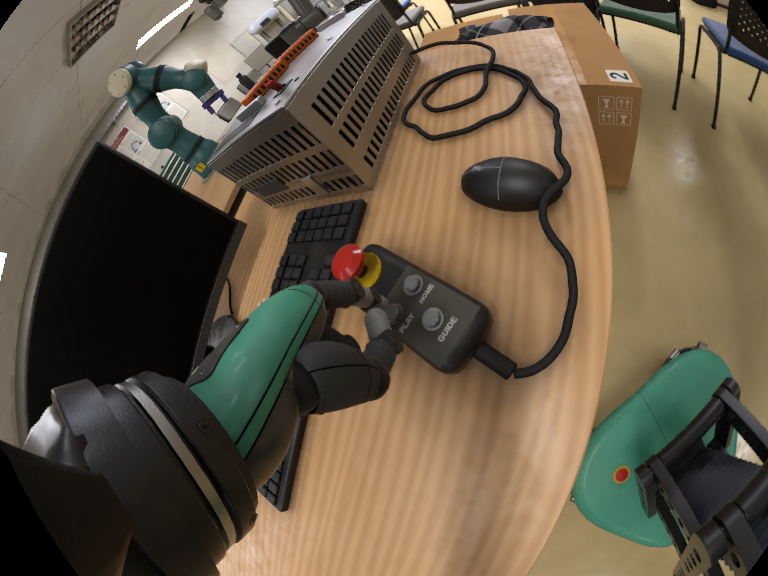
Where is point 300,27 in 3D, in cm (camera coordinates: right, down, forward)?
(-42.1, -131.2, 92.2)

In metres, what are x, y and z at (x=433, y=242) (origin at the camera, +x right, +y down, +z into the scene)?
(0.053, -0.049, 0.295)

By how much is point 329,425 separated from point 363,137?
372mm

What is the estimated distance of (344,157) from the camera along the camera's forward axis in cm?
32.3

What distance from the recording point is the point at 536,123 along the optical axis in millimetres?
267

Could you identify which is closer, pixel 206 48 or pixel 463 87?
pixel 463 87

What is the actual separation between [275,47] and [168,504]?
8.346 ft

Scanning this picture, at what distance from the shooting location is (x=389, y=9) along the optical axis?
48.38 inches

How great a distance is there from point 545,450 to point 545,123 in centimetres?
35.0

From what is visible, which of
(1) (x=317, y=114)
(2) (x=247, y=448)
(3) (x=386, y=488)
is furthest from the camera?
(1) (x=317, y=114)

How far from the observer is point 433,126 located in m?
0.359

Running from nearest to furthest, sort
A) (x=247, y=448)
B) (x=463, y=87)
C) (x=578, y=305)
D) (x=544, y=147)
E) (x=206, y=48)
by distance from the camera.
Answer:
(x=247, y=448) → (x=578, y=305) → (x=544, y=147) → (x=463, y=87) → (x=206, y=48)

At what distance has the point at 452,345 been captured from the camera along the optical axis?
0.676 feet

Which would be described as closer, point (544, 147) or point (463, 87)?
point (544, 147)

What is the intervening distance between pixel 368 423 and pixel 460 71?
0.540 metres

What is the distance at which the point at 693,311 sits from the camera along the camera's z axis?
0.522 meters

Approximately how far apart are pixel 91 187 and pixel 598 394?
0.638 m

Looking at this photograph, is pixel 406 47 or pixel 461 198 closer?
pixel 461 198

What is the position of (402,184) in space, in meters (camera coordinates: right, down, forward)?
(0.024, -0.136, 0.350)

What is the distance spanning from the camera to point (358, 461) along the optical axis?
0.834 feet

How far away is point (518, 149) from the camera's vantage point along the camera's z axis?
0.890ft

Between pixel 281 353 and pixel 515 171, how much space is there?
0.250 meters

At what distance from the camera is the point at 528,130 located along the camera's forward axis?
0.271 metres
